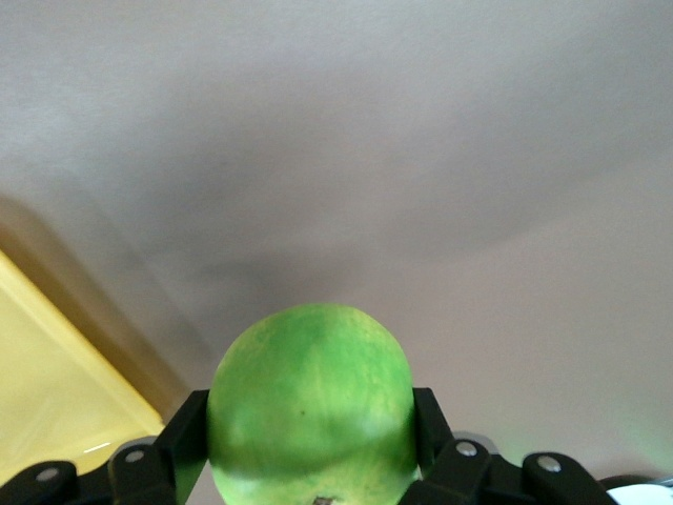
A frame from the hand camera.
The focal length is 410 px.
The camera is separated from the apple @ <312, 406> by 12.0 cm.
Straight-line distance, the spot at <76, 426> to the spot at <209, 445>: 31.2 cm.
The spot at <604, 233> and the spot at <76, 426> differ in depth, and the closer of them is the spot at <604, 233>.
